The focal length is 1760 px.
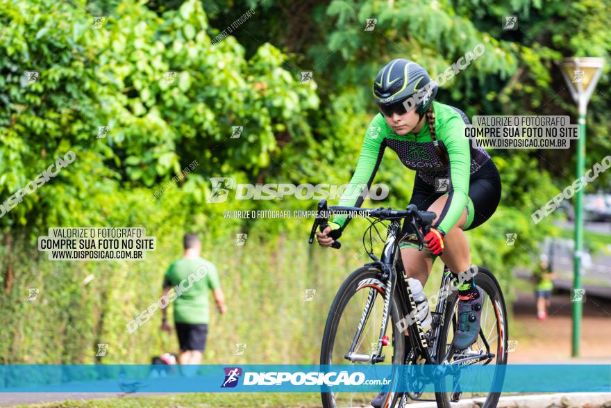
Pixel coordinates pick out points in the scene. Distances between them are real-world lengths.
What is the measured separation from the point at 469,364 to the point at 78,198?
7670 mm

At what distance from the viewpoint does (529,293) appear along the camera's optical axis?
53750 millimetres

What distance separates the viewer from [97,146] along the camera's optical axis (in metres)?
18.8

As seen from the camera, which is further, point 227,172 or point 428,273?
point 227,172

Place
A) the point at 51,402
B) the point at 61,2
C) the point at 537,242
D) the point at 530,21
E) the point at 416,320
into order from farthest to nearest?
the point at 537,242 → the point at 530,21 → the point at 61,2 → the point at 51,402 → the point at 416,320

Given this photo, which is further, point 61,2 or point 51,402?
point 61,2

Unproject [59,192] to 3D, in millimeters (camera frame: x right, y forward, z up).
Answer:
(-2488, 17750, 112)

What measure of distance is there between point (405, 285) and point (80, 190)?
8.75 m

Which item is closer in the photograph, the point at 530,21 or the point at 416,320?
the point at 416,320

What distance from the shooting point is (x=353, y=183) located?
10.4 meters

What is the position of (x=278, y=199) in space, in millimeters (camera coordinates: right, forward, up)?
(-350, 22984, 55)

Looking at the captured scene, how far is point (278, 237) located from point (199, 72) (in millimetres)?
2635

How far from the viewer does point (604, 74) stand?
2797 centimetres

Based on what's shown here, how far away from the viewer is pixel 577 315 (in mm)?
27047

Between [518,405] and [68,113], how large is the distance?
7015mm

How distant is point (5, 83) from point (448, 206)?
8539mm

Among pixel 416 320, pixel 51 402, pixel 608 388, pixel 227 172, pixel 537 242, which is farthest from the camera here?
pixel 537 242

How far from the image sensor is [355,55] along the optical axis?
21859 mm

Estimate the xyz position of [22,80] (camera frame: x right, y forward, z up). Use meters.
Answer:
(-2.83, 17.53, 1.23)

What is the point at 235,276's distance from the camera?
21344 mm

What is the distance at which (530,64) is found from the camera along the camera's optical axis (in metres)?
26.5

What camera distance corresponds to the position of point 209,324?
20656 millimetres

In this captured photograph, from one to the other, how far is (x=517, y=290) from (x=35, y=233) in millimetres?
37753
